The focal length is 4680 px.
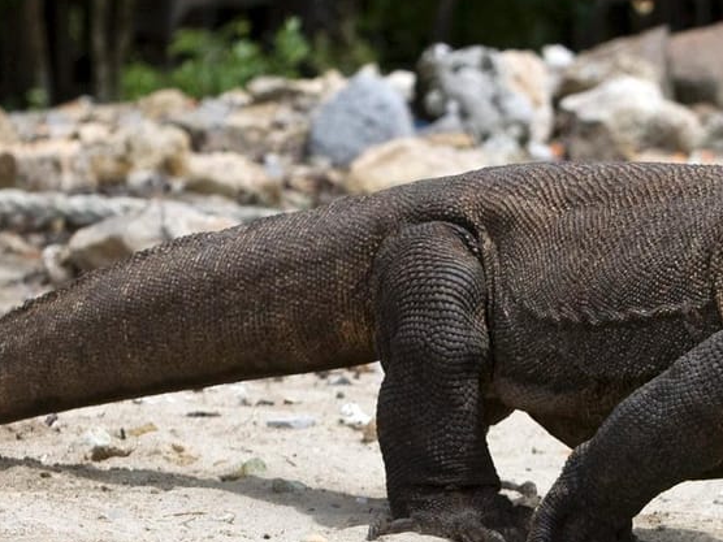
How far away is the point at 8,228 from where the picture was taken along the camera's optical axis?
20.8m

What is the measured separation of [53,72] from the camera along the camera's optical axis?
138ft

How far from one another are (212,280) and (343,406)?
9.26 feet

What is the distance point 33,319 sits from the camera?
11.6 metres

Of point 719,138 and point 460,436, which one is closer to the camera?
point 460,436

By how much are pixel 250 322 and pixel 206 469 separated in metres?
0.97

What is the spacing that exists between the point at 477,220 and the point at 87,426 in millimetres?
2325

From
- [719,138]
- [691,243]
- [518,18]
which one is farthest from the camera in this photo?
[518,18]

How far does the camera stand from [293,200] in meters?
22.1

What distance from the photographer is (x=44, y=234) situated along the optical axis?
2053cm

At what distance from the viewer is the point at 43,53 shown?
124 ft

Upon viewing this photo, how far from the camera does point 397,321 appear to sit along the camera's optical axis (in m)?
10.9

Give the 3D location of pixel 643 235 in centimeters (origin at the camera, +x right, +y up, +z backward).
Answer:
(64, 8, -1061)

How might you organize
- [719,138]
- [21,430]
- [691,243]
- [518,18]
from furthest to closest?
[518,18] > [719,138] > [21,430] > [691,243]

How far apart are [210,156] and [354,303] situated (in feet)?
37.8

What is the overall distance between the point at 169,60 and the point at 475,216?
27.7 metres

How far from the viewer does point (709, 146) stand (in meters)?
27.3

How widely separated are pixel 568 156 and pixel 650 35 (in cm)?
578

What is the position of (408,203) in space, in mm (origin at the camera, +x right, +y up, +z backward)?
(113, 162, -11191)

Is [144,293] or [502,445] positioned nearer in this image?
[144,293]

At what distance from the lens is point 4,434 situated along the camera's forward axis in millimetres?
12777

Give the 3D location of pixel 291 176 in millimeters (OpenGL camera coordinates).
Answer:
(-349, 476, -23493)

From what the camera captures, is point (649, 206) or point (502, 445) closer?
point (649, 206)
